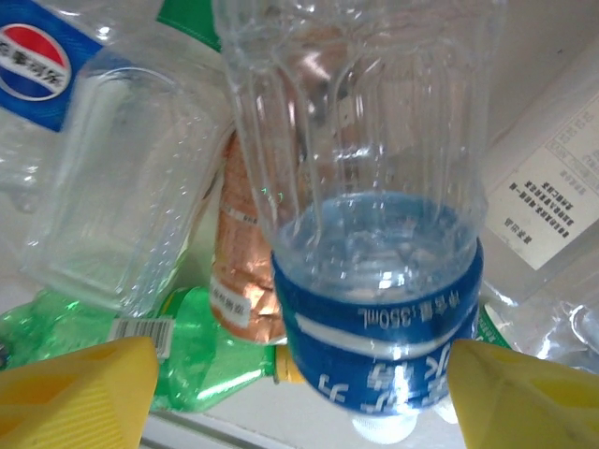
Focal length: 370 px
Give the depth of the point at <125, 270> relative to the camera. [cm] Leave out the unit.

15.8

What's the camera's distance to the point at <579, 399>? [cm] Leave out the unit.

6.9

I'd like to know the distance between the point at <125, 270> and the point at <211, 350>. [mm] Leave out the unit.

52

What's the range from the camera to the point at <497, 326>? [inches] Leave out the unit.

6.2

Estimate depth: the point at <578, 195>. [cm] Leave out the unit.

12.3

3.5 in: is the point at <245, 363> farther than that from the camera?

yes

